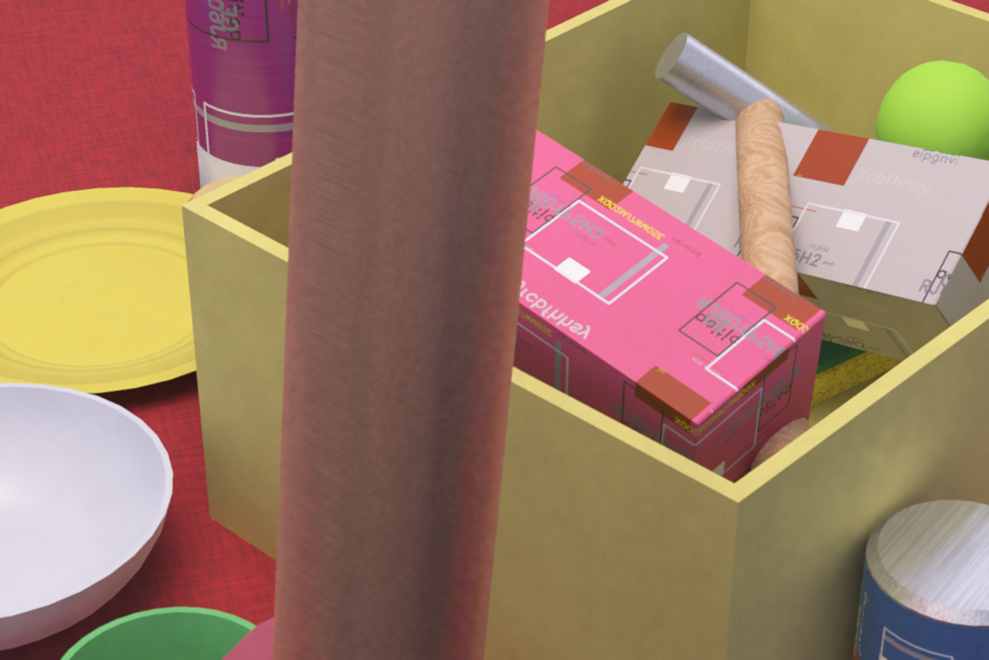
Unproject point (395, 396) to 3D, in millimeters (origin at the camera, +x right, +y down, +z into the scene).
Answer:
(-27, 18, 603)

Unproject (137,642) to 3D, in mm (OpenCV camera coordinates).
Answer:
(-138, 121, 838)

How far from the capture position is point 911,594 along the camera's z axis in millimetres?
808

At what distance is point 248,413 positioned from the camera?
0.958 m

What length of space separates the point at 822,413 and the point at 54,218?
449 millimetres

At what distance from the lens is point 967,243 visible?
0.964 metres

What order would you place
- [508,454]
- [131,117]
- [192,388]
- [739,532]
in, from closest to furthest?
[739,532]
[508,454]
[192,388]
[131,117]

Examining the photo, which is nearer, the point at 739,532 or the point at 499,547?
the point at 739,532

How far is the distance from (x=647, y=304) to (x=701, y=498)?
9.8 centimetres

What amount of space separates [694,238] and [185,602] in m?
0.291

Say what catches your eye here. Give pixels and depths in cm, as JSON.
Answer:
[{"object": "plate", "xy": [95, 290], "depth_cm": 117.9}]

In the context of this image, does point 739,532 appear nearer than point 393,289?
No

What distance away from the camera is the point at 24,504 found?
3.337 ft

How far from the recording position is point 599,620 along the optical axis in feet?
2.758

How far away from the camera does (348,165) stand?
1.882ft

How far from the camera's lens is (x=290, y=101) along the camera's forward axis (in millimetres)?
1200

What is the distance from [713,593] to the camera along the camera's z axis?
2.578ft

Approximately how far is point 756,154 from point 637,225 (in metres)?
0.183
